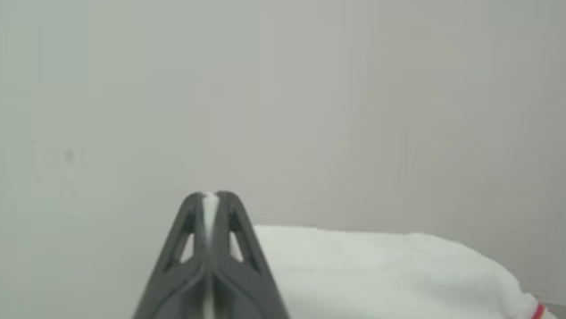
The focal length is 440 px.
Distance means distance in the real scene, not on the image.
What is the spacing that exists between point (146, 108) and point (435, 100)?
0.381 metres

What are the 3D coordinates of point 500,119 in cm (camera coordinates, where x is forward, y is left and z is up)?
(68.5, -30.6, 5.7)

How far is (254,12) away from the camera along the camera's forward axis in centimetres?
42.2

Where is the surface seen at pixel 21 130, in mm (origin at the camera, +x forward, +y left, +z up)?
(323, 211, 23)

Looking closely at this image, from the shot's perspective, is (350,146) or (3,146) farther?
(350,146)

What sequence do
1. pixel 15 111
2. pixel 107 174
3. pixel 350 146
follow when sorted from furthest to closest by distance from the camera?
pixel 350 146 > pixel 107 174 > pixel 15 111

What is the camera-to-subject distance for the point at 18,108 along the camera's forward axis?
1.042 ft

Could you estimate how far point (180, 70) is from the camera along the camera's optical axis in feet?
1.283

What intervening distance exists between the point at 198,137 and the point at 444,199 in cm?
39.3

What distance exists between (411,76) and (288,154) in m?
0.191

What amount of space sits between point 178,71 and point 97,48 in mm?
76

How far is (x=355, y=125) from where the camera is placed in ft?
1.737

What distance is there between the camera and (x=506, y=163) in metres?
0.722

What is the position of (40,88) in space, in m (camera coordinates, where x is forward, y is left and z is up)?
(0.324, 0.195, 0.058)

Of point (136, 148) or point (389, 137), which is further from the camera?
point (389, 137)

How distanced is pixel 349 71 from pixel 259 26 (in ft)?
0.419

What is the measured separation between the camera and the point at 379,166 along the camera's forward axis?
1.864 ft

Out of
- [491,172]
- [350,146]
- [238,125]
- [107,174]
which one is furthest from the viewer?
[491,172]

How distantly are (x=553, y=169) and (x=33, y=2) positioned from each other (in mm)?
817

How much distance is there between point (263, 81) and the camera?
445 mm

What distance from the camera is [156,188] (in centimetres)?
40.3

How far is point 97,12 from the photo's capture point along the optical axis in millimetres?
338
